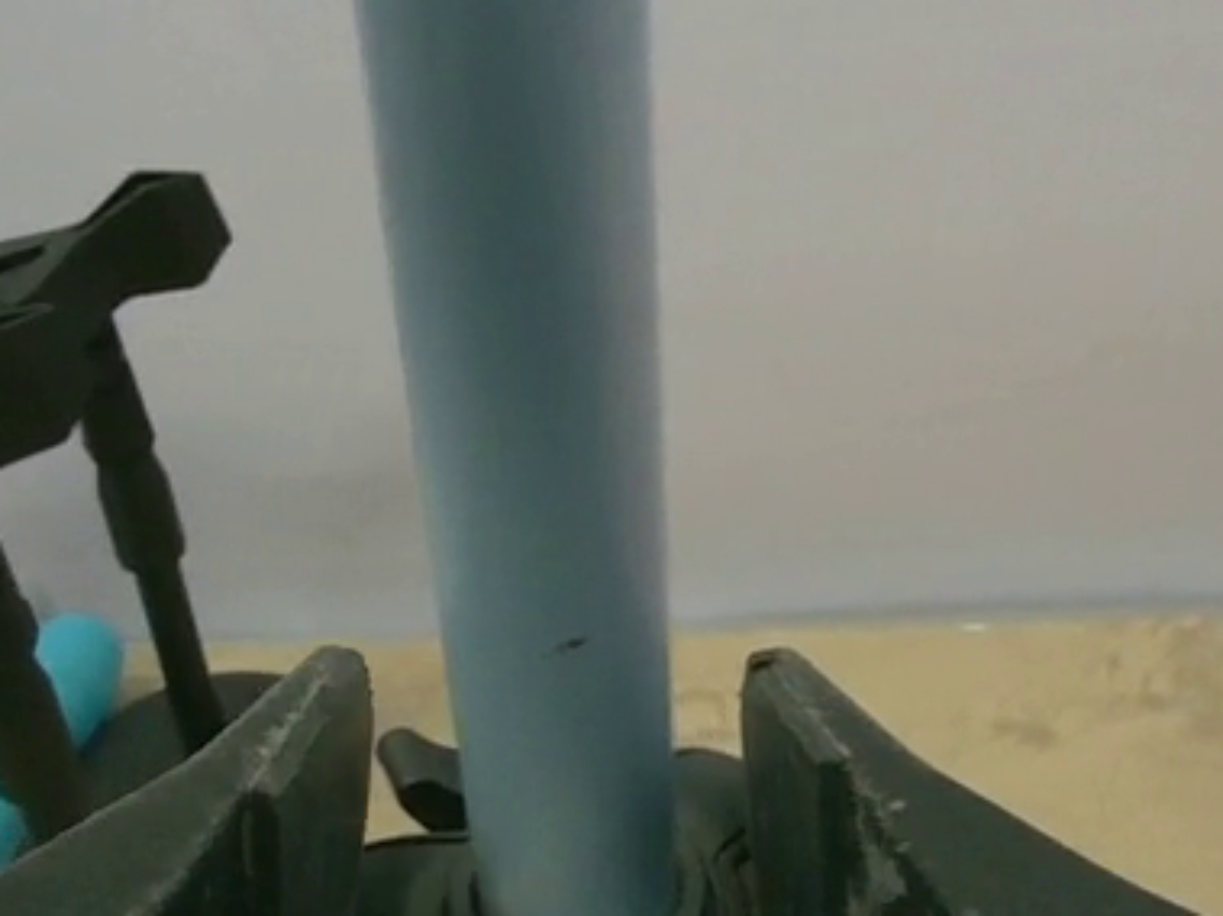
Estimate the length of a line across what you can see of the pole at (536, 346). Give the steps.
Physical size ≈ 1.9 cm
Edge pixels: (404, 353), (656, 341)
Size in the image = sqrt((656 - 404)^2 + (353 - 341)^2) = 252 px
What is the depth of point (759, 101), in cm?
52.4
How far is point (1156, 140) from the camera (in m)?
0.520
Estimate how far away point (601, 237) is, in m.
0.100
